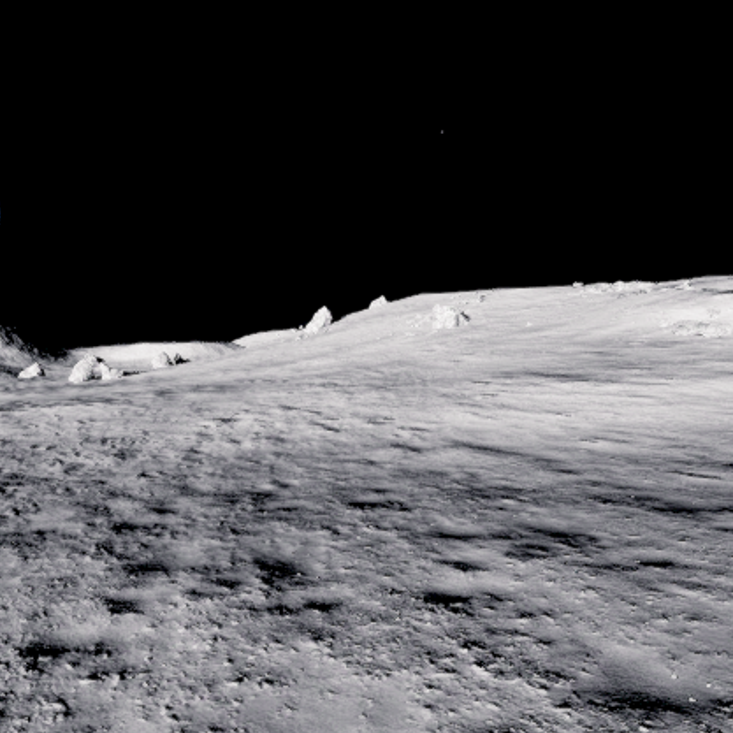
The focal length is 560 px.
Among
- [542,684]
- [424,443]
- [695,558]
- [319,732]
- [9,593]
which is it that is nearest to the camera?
[319,732]

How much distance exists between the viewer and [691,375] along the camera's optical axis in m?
24.9

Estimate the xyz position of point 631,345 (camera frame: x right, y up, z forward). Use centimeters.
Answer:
(1518, 103, 3358)

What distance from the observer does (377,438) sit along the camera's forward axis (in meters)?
16.9

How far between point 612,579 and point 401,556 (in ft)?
8.34

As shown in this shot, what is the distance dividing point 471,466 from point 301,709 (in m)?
9.16

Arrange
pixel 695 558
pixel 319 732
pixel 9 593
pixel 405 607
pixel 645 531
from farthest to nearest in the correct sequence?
1. pixel 645 531
2. pixel 695 558
3. pixel 9 593
4. pixel 405 607
5. pixel 319 732

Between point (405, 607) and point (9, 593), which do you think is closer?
point (405, 607)

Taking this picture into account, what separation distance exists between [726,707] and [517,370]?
26.5 metres

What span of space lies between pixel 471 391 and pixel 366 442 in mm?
9878

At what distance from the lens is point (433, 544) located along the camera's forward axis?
25.9 feet

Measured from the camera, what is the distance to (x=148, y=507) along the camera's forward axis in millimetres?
10423

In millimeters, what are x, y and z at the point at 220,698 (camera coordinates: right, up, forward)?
(-1187, -2704, 4313)

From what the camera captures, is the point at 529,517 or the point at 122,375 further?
the point at 122,375

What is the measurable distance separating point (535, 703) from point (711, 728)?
1.16 metres

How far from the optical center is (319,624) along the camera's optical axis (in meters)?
5.54

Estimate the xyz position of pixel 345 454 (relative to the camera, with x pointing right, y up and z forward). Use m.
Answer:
(-0.60, -2.42, 14.97)

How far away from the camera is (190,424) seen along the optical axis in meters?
21.8

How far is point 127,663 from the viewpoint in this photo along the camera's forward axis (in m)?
4.86

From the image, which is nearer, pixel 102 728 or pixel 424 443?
pixel 102 728

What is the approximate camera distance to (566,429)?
54.9 feet

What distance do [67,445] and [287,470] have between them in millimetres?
9779

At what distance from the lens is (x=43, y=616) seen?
5.87 meters
